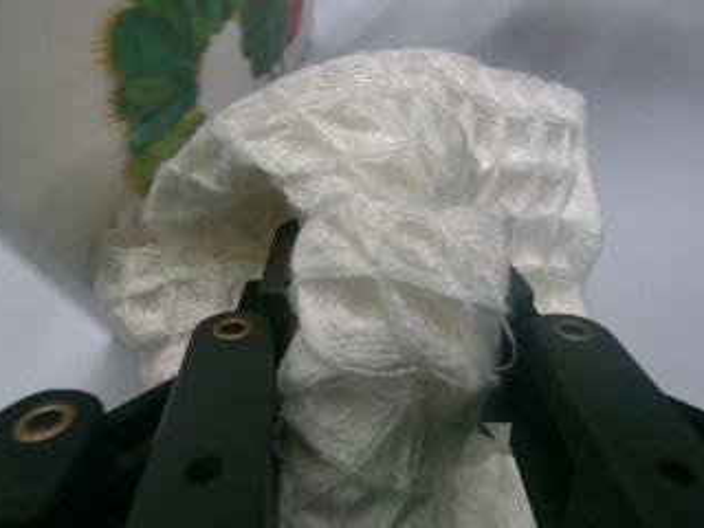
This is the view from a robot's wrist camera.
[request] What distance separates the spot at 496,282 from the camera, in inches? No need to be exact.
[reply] The depth is 3 inches.
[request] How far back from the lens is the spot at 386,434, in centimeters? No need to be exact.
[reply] About 7 centimeters.
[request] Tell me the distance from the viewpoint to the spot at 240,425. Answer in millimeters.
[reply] Somewhere near 58 millimeters.
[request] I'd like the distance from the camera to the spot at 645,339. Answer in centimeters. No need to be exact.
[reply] I'd say 18 centimeters.
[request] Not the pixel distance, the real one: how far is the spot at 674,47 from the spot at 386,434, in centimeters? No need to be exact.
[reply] Looks like 29 centimeters.
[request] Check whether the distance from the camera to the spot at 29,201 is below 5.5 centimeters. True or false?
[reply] False.
